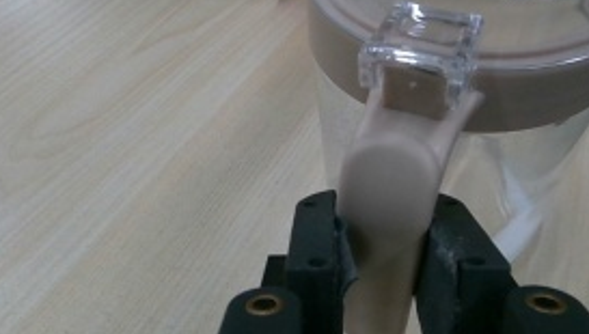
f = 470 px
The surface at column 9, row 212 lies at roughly 7.7 in from the camera.
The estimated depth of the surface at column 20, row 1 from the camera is 12.4 in.
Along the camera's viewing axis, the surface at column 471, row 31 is 3.3 in out.
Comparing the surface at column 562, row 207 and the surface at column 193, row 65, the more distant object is the surface at column 193, row 65.
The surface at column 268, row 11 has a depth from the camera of 11.1 in.
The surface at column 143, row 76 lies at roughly 9.8 in from the camera.
